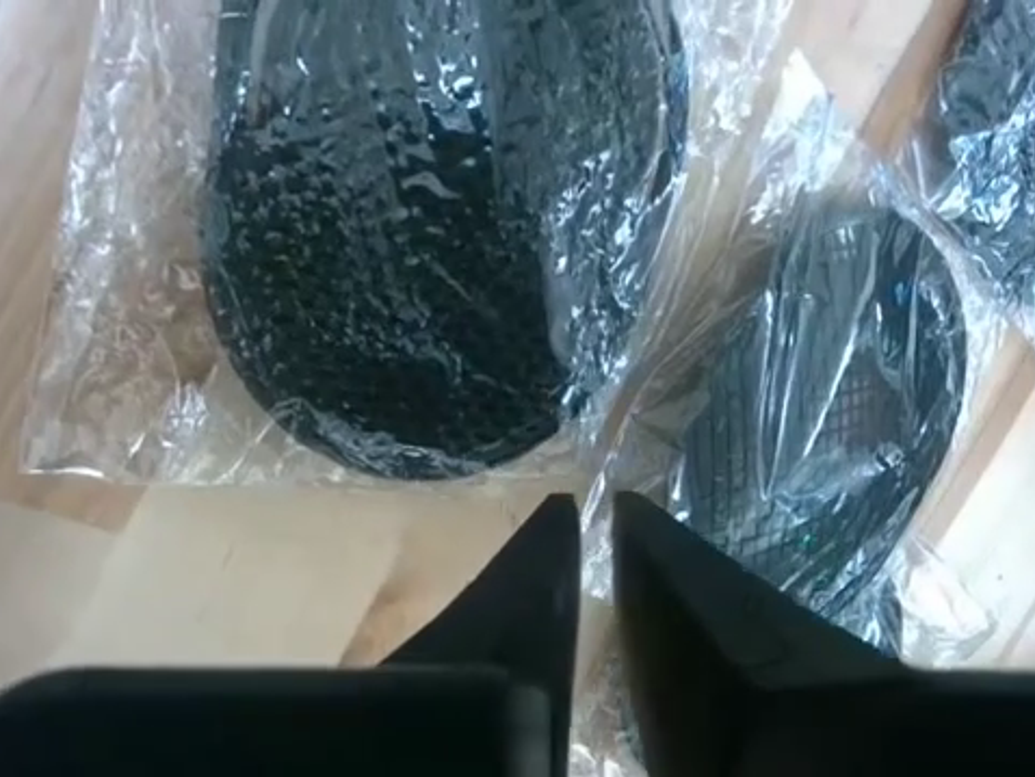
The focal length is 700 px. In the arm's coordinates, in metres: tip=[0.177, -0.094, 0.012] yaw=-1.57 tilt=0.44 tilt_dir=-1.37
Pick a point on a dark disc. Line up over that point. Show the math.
Dark disc: pixel (444, 152)
Where the gripper would land: (535, 464)
Offset right in the picture ≈ -0.016 m
Offset up in the picture ≈ 0.055 m
Picture right, in the arm's axes = (cos(yaw), sin(yaw)) = (cos(-1.57), sin(-1.57)) = (0.001, -1.000)
Picture up, in the arm's axes = (-sin(yaw), cos(yaw)) = (1.000, 0.001)
Move = offset right × picture right + offset up × picture up = -0.016 × (0.001, -1.000) + 0.055 × (1.000, 0.001) = (0.055, 0.016) m
Goal = tip + move = (0.177, -0.094) + (0.055, 0.016) = (0.232, -0.078) m
Length of the move = √(0.055² + 0.016²) = 0.057 m
Lined up already (within 0.02 m)? 0.057 ≥ 0.02, so no
